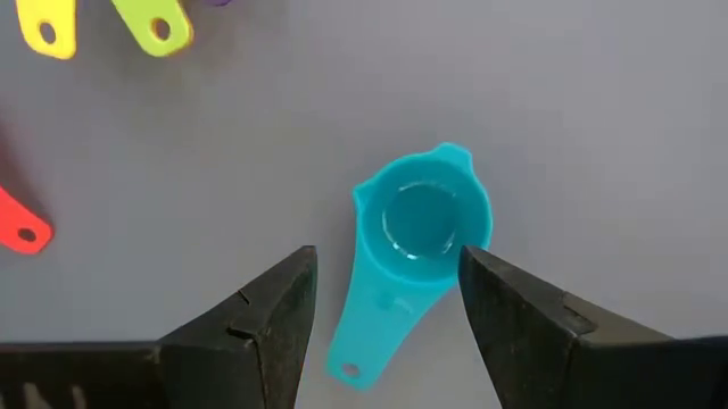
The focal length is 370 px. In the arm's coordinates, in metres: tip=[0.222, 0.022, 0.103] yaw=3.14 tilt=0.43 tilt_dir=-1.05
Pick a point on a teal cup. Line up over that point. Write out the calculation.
Teal cup: pixel (412, 249)
Where the gripper would land: (422, 242)
Offset right in the image ≈ -0.005 m
Offset up in the image ≈ -0.004 m
Image right, in the arm's axes = (cos(yaw), sin(yaw)) = (cos(3.14), sin(3.14)) = (-1.000, 0.002)
Image up, in the arm's axes = (-sin(yaw), cos(yaw)) = (-0.002, -1.000)
Move = offset right × image right + offset up × image up = -0.005 × (-1.000, 0.002) + (-0.004) × (-0.002, -1.000) = (0.005, 0.004) m
New position = tip + move = (0.222, 0.022) + (0.005, 0.004) = (0.227, 0.026) m
Distance to move = √(0.005² + 0.004²) = 0.006 m
Already lined up (within 0.02 m)? 0.006 < 0.02, so yes
